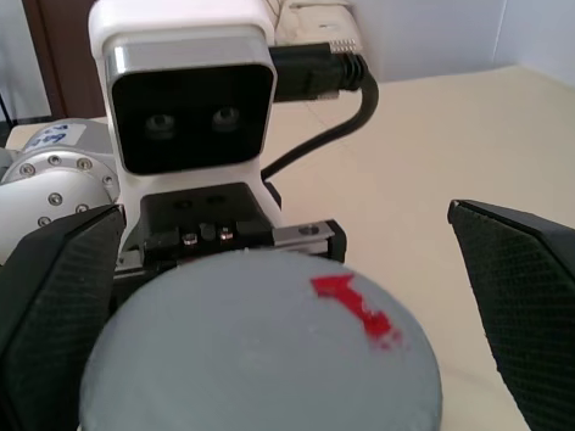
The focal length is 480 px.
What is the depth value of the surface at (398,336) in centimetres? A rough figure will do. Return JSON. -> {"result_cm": 7}
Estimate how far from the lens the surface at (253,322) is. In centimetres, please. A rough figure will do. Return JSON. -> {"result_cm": 7}
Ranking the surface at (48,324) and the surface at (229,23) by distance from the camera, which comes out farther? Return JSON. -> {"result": "surface at (229,23)"}
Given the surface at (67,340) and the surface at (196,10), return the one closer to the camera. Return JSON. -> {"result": "surface at (67,340)"}
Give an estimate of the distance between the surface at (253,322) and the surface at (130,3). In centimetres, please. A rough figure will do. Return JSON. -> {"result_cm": 9}
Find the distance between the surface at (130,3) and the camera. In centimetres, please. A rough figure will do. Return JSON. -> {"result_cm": 12}
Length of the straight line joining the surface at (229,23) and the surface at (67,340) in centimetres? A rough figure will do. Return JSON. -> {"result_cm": 9}
